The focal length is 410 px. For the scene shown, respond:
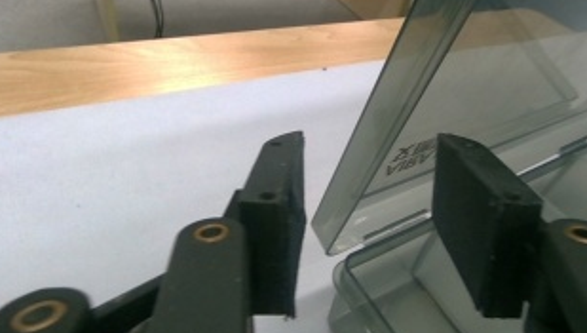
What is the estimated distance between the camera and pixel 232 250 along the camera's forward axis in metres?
0.069

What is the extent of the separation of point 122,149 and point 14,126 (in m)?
0.055

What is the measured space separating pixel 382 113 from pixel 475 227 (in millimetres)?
36

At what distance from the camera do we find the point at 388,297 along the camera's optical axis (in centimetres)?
17.2

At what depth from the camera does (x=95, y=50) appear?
12.39 inches

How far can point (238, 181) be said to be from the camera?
0.689 ft

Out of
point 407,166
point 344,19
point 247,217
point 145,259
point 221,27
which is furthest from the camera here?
point 344,19

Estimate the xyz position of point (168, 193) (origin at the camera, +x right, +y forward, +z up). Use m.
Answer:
(-0.058, 0.200, -0.012)

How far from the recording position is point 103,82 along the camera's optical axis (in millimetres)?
289

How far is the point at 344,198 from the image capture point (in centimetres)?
12.8

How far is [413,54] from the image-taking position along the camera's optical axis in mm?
92

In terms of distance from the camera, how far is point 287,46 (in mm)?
360

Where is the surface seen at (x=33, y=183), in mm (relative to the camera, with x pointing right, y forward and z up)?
(-116, 194, -8)

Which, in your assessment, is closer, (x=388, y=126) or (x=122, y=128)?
(x=388, y=126)

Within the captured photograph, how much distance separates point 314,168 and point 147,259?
9.4cm

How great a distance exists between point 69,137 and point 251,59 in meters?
0.160

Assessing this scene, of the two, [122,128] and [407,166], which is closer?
[407,166]

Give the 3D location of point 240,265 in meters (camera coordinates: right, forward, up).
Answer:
(-0.008, 0.066, -0.015)

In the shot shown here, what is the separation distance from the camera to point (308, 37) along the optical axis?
1.245 feet

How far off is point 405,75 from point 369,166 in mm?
30

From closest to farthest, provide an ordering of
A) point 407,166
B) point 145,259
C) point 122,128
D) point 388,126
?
point 388,126, point 407,166, point 145,259, point 122,128

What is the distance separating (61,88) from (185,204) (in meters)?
0.146

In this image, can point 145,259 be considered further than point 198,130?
No
